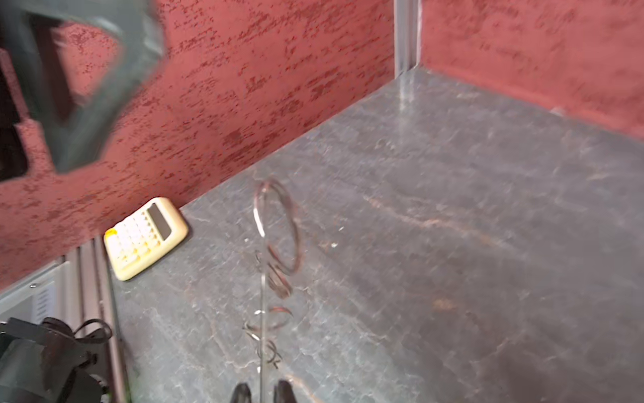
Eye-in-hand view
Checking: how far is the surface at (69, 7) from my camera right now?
Roughly 0.088 metres.

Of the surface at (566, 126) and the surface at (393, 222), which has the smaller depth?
It looks like the surface at (393, 222) is nearer.

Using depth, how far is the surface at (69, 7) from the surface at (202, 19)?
Looks like 0.499 metres.

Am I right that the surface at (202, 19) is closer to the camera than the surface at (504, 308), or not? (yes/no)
No.

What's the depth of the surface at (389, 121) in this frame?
0.659 metres.

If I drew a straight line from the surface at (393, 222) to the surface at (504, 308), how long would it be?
Around 0.155 metres, point to point.

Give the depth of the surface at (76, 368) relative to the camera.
It's roughly 0.327 metres from the lens.

